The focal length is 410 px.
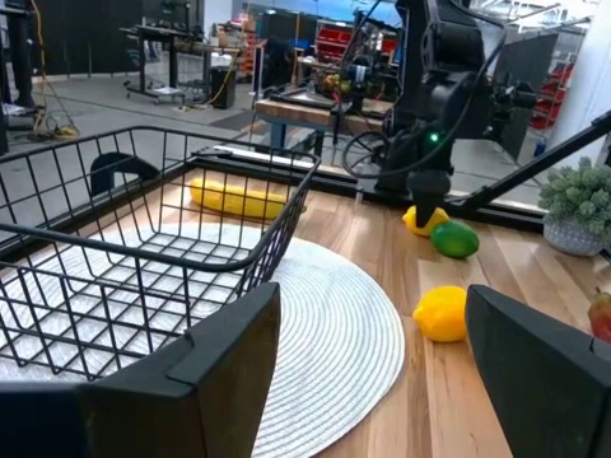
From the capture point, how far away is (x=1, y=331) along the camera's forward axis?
1.099 feet

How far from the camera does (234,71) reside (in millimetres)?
4418

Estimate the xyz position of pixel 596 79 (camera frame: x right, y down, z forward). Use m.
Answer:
(2.892, -1.492, 3.825)

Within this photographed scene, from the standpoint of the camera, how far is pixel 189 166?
76.4 cm

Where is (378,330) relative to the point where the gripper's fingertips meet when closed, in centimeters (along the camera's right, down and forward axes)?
(4.9, 7.6, 27.7)

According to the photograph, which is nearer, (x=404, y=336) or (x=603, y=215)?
(x=404, y=336)

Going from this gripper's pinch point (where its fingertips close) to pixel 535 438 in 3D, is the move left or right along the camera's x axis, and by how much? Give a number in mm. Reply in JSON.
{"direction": "right", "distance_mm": 23}

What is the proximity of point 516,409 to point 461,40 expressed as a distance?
55.2cm

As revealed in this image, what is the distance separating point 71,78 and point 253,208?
16.453 feet

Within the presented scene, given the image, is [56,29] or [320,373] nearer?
[320,373]

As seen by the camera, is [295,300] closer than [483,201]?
Yes

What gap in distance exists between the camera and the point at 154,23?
4575 millimetres

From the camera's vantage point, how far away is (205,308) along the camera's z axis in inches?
15.10

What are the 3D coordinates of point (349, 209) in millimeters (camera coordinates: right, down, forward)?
(74, -32, 677)

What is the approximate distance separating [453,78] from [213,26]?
4522 millimetres

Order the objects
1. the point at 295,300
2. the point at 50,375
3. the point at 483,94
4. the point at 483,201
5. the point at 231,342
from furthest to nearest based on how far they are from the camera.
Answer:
the point at 483,201, the point at 483,94, the point at 295,300, the point at 50,375, the point at 231,342

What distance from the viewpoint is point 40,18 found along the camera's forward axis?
409.1 cm

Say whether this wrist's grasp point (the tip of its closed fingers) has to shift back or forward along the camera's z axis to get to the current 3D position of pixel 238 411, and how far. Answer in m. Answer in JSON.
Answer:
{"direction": "back", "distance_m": 0.033}

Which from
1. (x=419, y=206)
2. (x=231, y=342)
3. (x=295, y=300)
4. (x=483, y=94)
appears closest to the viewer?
(x=231, y=342)

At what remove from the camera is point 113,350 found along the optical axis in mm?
300

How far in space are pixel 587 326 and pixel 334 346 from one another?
29.8 cm

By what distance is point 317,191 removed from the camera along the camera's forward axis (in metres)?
0.741

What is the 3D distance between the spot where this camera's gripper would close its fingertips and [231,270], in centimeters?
12.4

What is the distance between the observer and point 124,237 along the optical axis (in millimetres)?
492

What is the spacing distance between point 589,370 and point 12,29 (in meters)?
4.647

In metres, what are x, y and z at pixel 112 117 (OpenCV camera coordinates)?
(-1.763, -1.025, 3.966)

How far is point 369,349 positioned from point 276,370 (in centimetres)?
8.6
